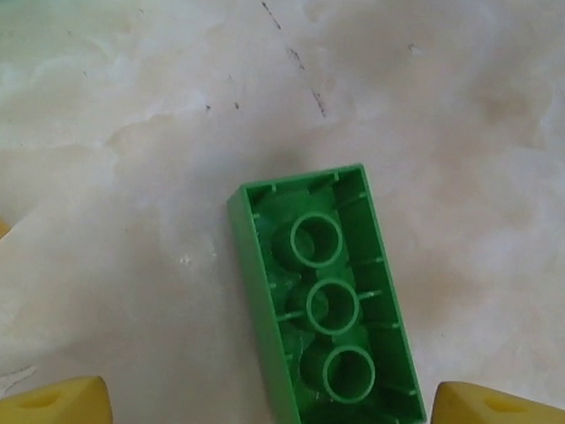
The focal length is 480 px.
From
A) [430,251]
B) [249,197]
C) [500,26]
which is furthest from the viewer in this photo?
[500,26]

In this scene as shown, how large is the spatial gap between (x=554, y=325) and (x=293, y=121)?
0.107 m

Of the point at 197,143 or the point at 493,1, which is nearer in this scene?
the point at 197,143

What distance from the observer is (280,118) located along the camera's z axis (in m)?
0.141

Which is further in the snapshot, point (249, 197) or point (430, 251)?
point (430, 251)

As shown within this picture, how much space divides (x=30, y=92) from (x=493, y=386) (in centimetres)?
15.5

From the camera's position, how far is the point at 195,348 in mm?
122

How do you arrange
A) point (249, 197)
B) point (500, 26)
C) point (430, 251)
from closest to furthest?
1. point (249, 197)
2. point (430, 251)
3. point (500, 26)

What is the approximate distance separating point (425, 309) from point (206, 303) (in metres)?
0.065

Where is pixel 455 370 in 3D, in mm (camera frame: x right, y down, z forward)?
(51, 47, 143)

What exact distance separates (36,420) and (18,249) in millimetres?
56

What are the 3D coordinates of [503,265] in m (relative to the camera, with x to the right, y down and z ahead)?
(0.070, 0.017, 0.154)

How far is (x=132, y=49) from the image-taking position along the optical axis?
13.1cm

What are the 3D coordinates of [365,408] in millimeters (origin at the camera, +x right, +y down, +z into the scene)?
(21, 50, 122)

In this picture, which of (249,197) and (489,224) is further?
(489,224)

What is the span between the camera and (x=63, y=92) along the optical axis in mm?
124

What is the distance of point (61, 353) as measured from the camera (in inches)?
4.42

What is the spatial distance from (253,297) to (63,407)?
0.184ft

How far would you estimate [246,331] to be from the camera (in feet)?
0.415

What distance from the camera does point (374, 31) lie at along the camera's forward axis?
15.6 cm

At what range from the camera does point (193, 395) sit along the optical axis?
4.70 inches

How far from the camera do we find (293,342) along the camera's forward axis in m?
0.121
